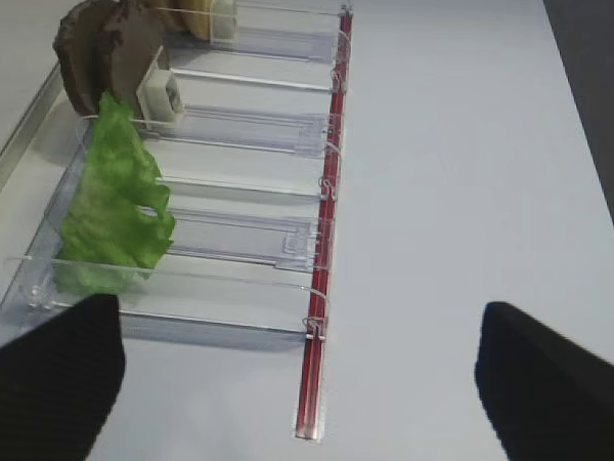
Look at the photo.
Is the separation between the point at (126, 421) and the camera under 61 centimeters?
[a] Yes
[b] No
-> a
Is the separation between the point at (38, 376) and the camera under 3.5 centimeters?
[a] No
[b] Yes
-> a
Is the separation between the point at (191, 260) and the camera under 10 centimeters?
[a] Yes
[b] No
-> b
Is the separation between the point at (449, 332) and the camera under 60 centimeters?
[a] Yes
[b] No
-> a
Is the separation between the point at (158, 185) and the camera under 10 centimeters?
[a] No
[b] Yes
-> a
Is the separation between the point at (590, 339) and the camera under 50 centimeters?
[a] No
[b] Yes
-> b
